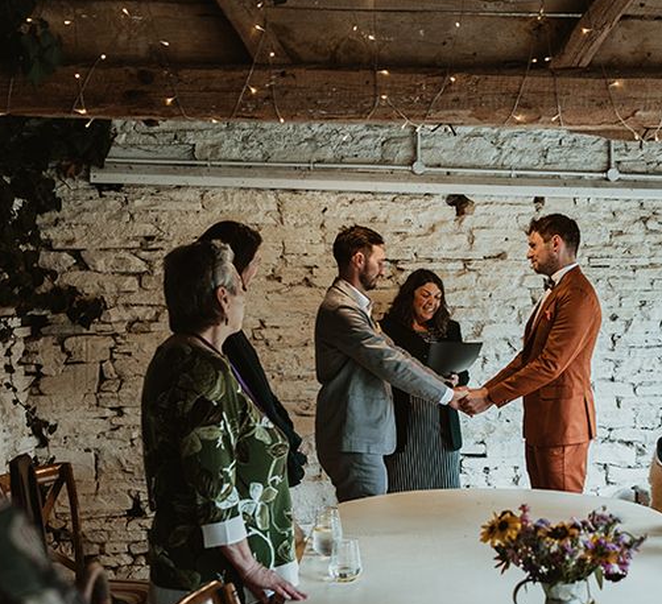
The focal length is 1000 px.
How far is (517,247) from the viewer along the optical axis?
5858 mm

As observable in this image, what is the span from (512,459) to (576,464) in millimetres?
1379

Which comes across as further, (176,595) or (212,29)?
(212,29)

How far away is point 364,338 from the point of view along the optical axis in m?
4.46

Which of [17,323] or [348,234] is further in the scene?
[17,323]

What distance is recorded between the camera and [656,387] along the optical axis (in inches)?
231

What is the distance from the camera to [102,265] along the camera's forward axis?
5878mm

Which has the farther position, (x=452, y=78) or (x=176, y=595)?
(x=452, y=78)

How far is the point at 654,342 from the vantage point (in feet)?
19.2

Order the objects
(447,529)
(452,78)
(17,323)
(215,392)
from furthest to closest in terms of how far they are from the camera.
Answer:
(17,323), (452,78), (447,529), (215,392)

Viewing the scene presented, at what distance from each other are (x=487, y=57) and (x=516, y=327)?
7.17 ft

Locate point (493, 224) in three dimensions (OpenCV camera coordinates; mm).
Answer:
(959, -453, 5869)

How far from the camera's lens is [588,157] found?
232 inches

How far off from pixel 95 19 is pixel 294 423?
8.71 feet

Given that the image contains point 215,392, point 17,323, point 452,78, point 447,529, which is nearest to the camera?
point 215,392

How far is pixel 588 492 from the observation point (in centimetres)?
596

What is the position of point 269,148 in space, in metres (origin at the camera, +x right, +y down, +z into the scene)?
(-0.35, -0.89, 5.90)

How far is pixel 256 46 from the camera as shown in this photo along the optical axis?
3954 millimetres

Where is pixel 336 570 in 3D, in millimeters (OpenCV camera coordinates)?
(15, 704, 2596)

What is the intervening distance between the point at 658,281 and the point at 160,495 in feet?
13.4

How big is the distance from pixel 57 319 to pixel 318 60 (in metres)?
2.64

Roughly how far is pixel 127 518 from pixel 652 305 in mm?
3352

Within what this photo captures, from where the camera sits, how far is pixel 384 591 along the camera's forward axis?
2.49 meters
